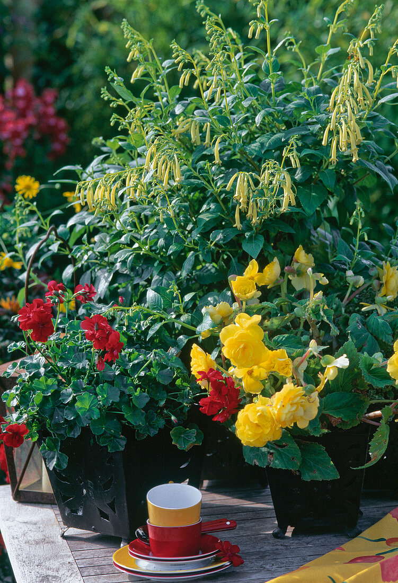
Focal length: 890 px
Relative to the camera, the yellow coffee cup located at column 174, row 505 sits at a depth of 1.3 meters.
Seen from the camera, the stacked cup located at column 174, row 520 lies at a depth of 1.3 meters.
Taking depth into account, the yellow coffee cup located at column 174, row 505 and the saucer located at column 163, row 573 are 0.1 meters apart.
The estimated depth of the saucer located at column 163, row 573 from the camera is 1.2 meters.
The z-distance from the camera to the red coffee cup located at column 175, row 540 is 1.3 meters.
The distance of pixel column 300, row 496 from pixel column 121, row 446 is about 0.3 meters.
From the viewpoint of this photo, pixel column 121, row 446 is 1.3 meters away.
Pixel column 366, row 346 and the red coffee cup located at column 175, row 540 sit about 0.4 meters from each other.
